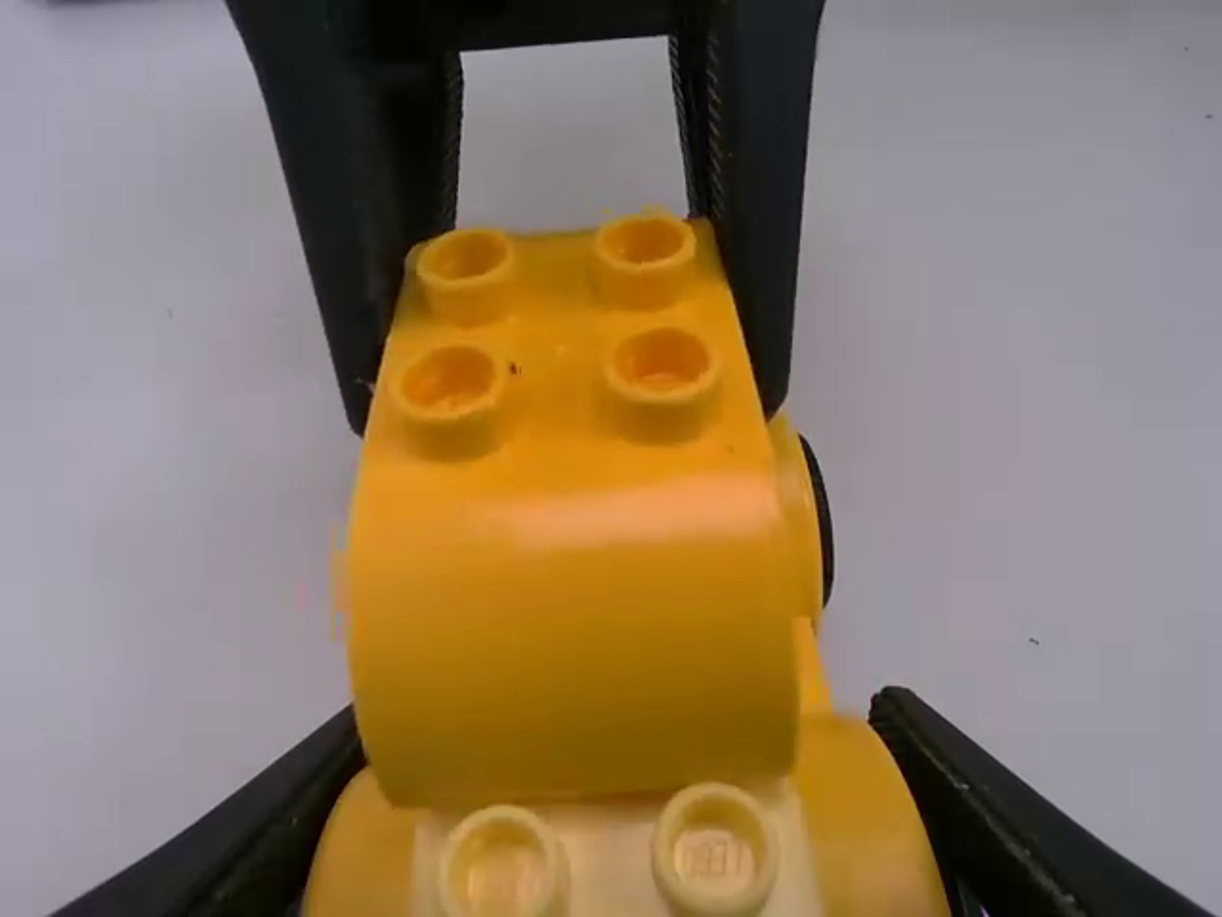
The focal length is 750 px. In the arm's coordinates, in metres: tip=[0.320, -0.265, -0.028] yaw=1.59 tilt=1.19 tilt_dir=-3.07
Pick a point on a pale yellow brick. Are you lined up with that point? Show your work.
Pale yellow brick: pixel (611, 885)
Where the gripper would land if lowered straight down: (631, 736)
Offset right in the picture: about 0.002 m
Offset up in the picture: about -0.023 m
Picture right, in the arm's axes = (cos(yaw), sin(yaw)) = (cos(1.59), sin(1.59)) = (-0.019, 1.000)
Picture up, in the arm's axes = (-sin(yaw), cos(yaw)) = (-1.000, -0.019)
Move = offset right * picture right + offset up * picture up = 0.002 * (-0.019, 1.000) + (-0.023) * (-1.000, -0.019) = (0.023, 0.002) m
Target = tip + move = (0.320, -0.265) + (0.023, 0.002) = (0.343, -0.263) m
Length of the move = sqrt(0.023^2 + 0.002^2) = 0.023 m
Lined up (within 0.02 m)? 0.023 >= 0.02, so no
